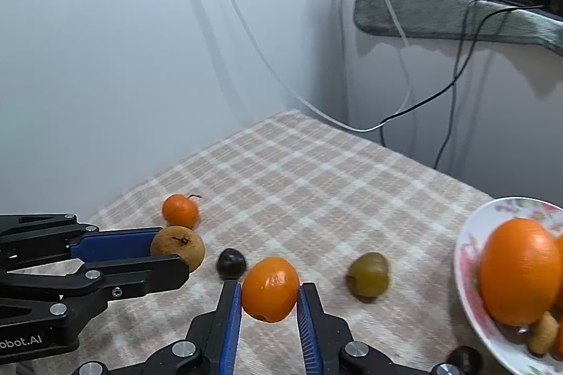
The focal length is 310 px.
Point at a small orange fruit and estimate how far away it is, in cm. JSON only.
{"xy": [270, 289], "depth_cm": 11.7}
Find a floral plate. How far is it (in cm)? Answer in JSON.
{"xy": [491, 218], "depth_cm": 20.3}
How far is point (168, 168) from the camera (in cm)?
39.8
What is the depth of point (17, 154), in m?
0.264
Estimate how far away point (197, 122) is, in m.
0.405
